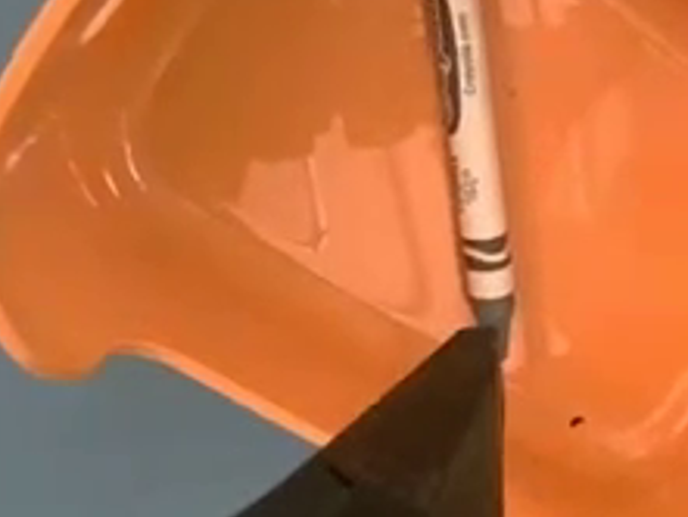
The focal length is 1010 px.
Seen from the camera, the orange tray near 207,331 lies at a depth of 6.4 inches.
From the lens, point 216,250 is about 7.2 inches away.
Between point 79,446 and point 496,400, the nearer to the camera turns out to be point 496,400.
Between point 32,1 and point 362,509, the lens is nearest to point 362,509.
In this image, the depth of point 287,210 is roughly 7.3 inches.
